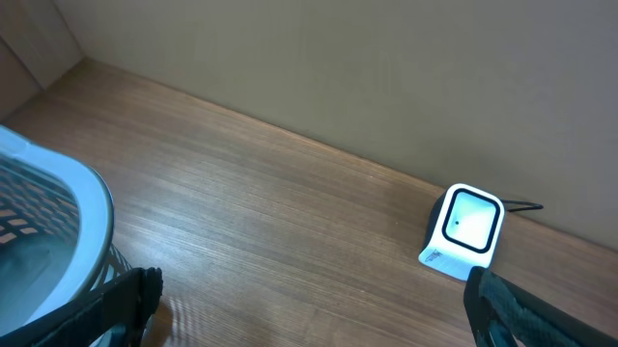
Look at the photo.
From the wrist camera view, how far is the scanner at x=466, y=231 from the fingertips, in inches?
I'd put it at 17 in.
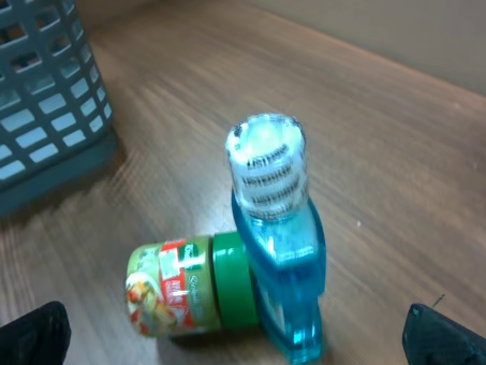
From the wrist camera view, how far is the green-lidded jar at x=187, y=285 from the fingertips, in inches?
I'd put it at 5 in.
